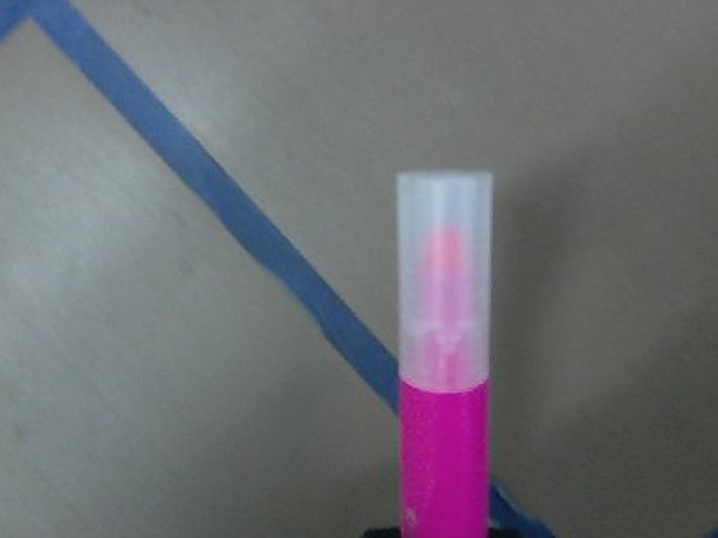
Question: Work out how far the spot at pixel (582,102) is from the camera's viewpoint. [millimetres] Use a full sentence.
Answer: From the lens, the spot at pixel (582,102) is about 208 millimetres away.

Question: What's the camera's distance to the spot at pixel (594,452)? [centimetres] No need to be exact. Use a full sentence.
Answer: The range from the camera to the spot at pixel (594,452) is 22 centimetres.

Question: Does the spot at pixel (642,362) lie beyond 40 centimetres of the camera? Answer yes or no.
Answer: No

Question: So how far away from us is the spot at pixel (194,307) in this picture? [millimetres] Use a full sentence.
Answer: From the viewpoint of this photo, the spot at pixel (194,307) is 220 millimetres away.

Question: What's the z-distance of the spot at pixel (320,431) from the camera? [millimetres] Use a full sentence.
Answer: Along the camera's viewing axis, the spot at pixel (320,431) is 225 millimetres out.

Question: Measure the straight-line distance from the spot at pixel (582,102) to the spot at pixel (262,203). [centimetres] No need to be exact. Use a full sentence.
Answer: In the real scene, the spot at pixel (582,102) and the spot at pixel (262,203) are separated by 9 centimetres, point to point.

